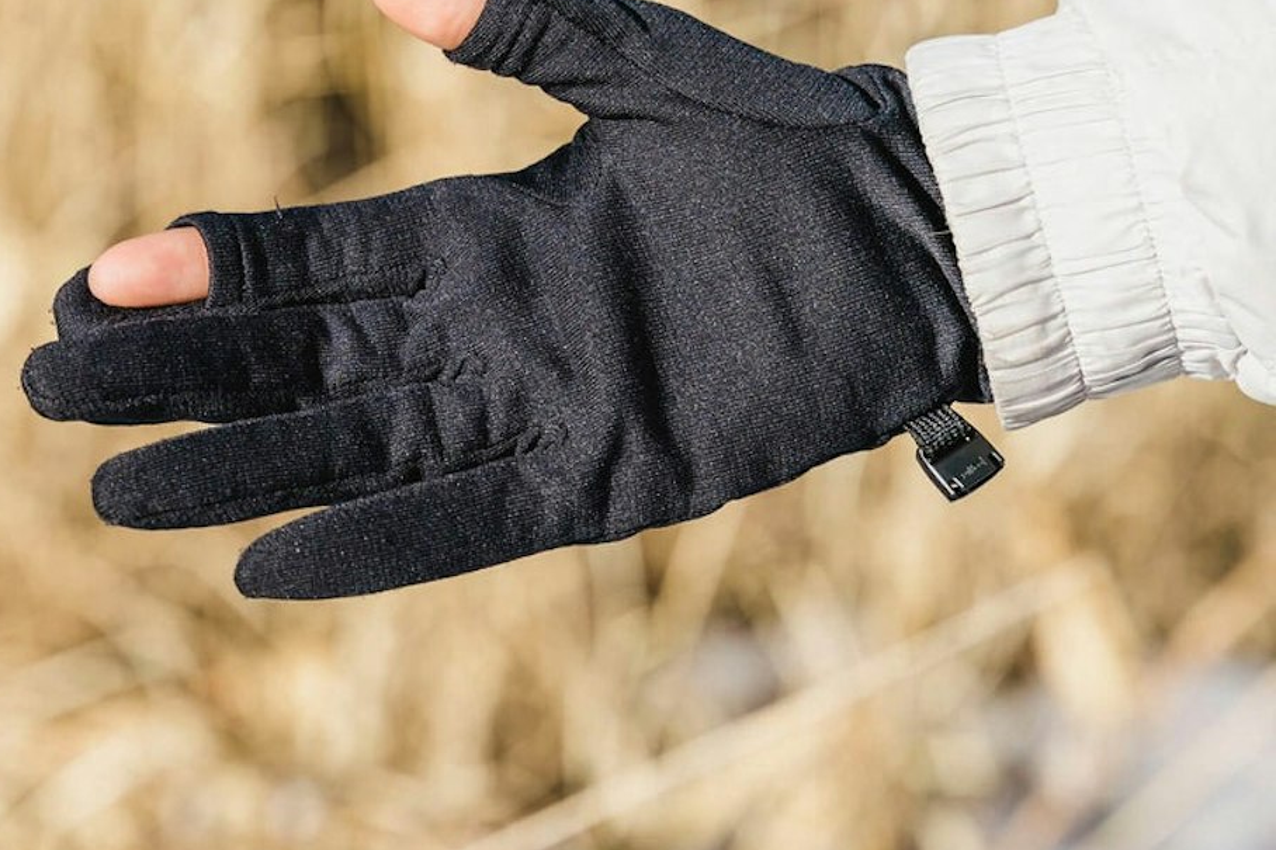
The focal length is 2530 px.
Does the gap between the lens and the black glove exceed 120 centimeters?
No
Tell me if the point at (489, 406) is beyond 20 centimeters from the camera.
Yes
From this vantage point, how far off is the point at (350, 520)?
Around 49.1 centimeters
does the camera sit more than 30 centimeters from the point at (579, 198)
Yes
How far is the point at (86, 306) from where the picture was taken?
Around 49.9 centimeters
